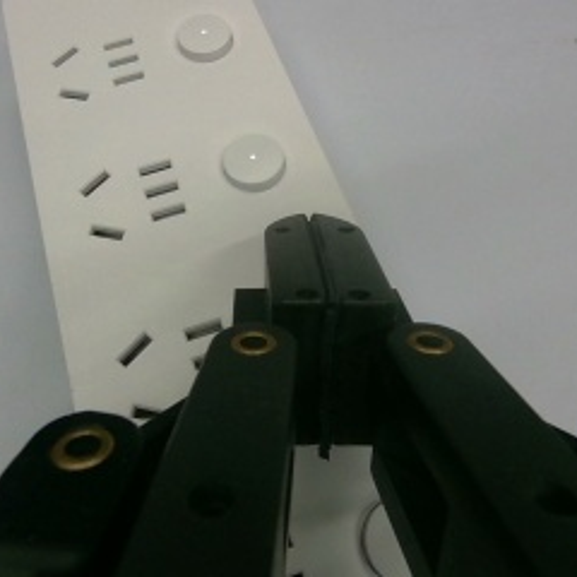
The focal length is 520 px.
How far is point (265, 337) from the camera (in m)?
0.078
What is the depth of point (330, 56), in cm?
18.4
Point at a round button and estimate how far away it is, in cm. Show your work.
Position in the image: (256, 159)
Edges: (222, 162), (287, 162)
Span in pixels = 287 - 222 = 65 px
Physical span ≈ 1.6 cm
Depth = focal length * physical span / span in pixels = 520 * 1.6 / 65 = 12.8 cm
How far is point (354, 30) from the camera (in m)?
0.189
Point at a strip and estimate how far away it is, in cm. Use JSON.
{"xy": [123, 133], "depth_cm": 13.3}
